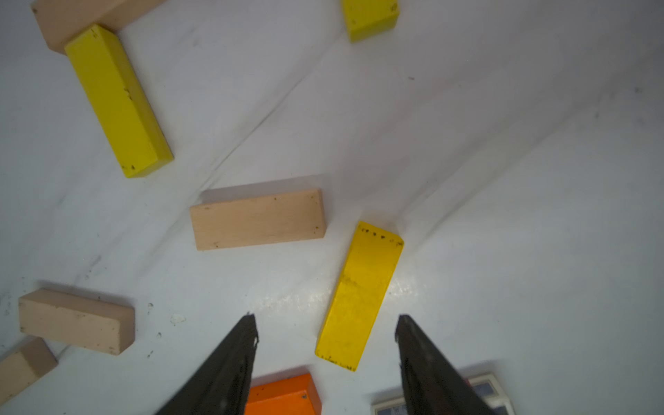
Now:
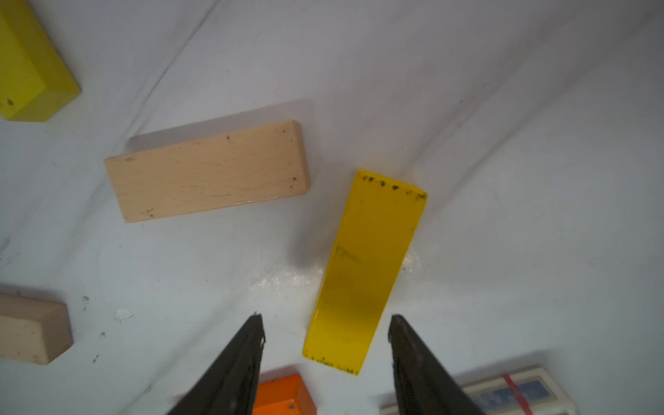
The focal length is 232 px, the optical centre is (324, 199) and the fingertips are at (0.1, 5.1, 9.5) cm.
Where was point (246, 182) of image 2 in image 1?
[284, 228]
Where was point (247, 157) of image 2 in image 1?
[286, 211]
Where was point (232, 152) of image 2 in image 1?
[276, 208]
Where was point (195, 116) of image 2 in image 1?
[250, 180]
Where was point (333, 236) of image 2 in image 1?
[340, 267]
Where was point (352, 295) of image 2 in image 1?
[352, 310]
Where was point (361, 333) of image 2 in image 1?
[358, 338]
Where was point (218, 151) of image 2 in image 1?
[267, 207]
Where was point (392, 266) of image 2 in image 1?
[380, 291]
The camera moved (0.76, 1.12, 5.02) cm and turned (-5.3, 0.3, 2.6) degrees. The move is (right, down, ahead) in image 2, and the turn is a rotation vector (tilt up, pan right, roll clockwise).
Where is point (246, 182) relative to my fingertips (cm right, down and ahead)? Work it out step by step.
Same point in image 1: (284, 228)
Lens distortion: small
With the camera's turn undone = (284, 228) rotated by (5.3, -0.3, -2.6) degrees = (284, 208)
Disparity in x = 284 - 246 = 38 px
Pixels from centre = 284 - 324 = -40 px
Depth = (focal length * move right - pixels from centre * move ahead) / disparity = (232 * 0.76 - (-40) * 5.02) / 38 = (176.32 - (-200.8)) / 38 = 377.12 / 38 = 9.9 cm
Right of the camera = (x - centre x) * depth / focal length = (246 - 324) * 9.9 / 232 = -3.3 cm
Down from the camera = (y - centre y) * depth / focal length = (182 - 199) * 9.9 / 232 = -0.7 cm
Offset = (right, down, depth) - fingertips = (-3.3, -0.7, 9.9) - (0.1, 5.1, 9.5) = (-3.4, -5.8, 0.4) cm
Would the fingertips close on that exact spot? no
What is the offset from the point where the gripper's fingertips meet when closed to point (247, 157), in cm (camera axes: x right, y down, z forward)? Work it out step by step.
Same point in image 1: (286, 211)
Lens distortion: small
With the camera's turn undone = (286, 211) rotated by (5.3, -0.3, -2.6) degrees = (285, 191)
Disparity in x = 285 - 247 = 38 px
Pixels from centre = 285 - 324 = -39 px
Depth = (focal length * move right - pixels from centre * move ahead) / disparity = (232 * 0.76 - (-39) * 5.02) / 38 = (176.32 - (-195.78)) / 38 = 372.1 / 38 = 9.8 cm
Right of the camera = (x - centre x) * depth / focal length = (247 - 324) * 9.8 / 232 = -3.3 cm
Down from the camera = (y - centre y) * depth / focal length = (157 - 199) * 9.8 / 232 = -1.8 cm
Offset = (right, down, depth) - fingertips = (-3.3, -1.8, 9.8) - (0.1, 5.1, 9.5) = (-3.4, -6.9, 0.3) cm
Would the fingertips close on that exact spot? no
